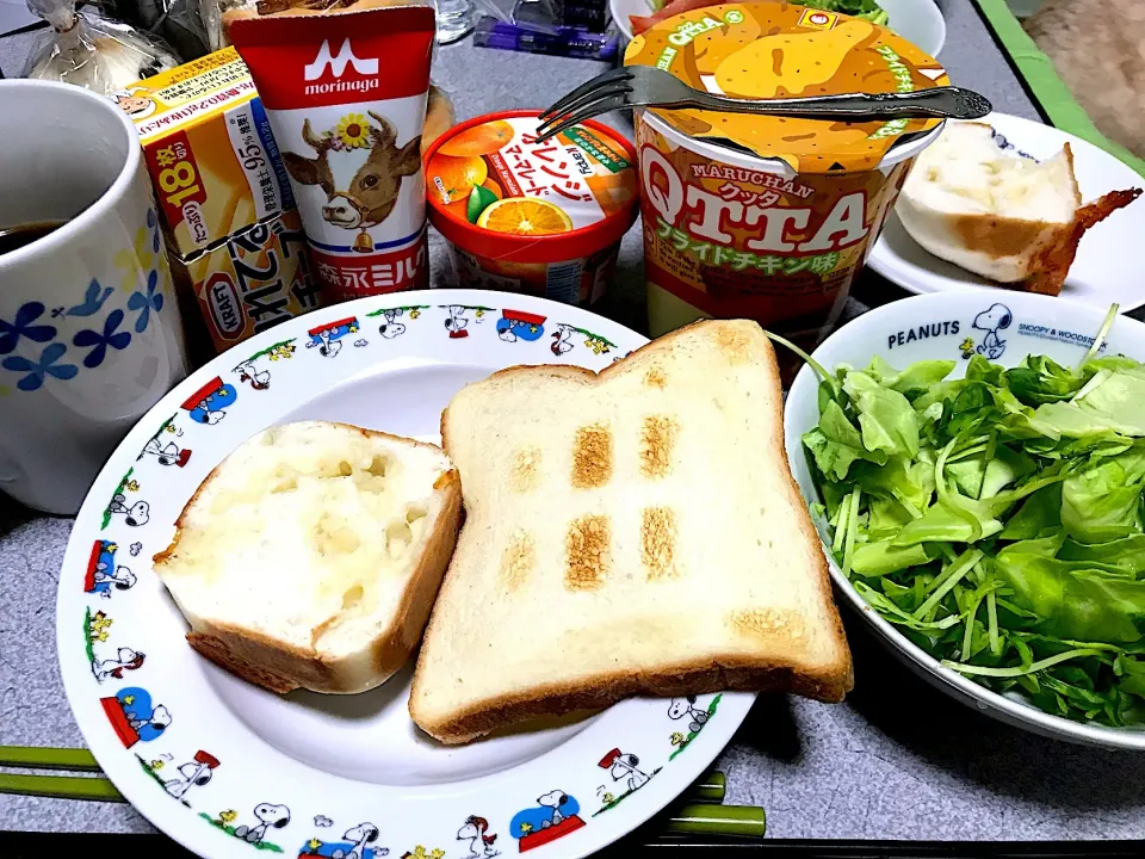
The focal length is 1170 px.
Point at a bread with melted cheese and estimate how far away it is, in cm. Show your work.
Pixel: (315, 555)
Opposite edges: (189, 636), (453, 469)
Size in the image = sqrt((453 - 189)^2 + (636 - 469)^2) = 312 px
True size ≈ 8.7 cm
Distance = focal length * true size / size in the image = 1170 * 8.7 / 312 = 32.6 cm
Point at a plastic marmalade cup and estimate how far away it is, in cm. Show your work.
Pixel: (533, 204)
Opposite edges: (426, 175), (626, 230)
Size in the image = sqrt((626 - 426)^2 + (230 - 175)^2) = 207 px
True size ≈ 7.1 cm
Distance = focal length * true size / size in the image = 1170 * 7.1 / 207 = 40.1 cm
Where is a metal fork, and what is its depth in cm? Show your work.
Pixel: (812, 105)
Opposite edges: (544, 112), (991, 109)
Size in the image = sqrt((991 - 544)^2 + (112 - 109)^2) = 447 px
True size ≈ 13.4 cm
Distance = focal length * true size / size in the image = 1170 * 13.4 / 447 = 35.1 cm
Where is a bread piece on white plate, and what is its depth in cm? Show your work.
Pixel: (627, 539)
Opposite edges: (409, 700), (781, 436)
Size in the image = sqrt((781 - 409)^2 + (700 - 436)^2) = 456 px
True size ≈ 12.7 cm
Distance = focal length * true size / size in the image = 1170 * 12.7 / 456 = 32.6 cm
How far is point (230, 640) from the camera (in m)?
0.310
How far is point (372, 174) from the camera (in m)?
0.367
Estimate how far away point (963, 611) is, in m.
0.320
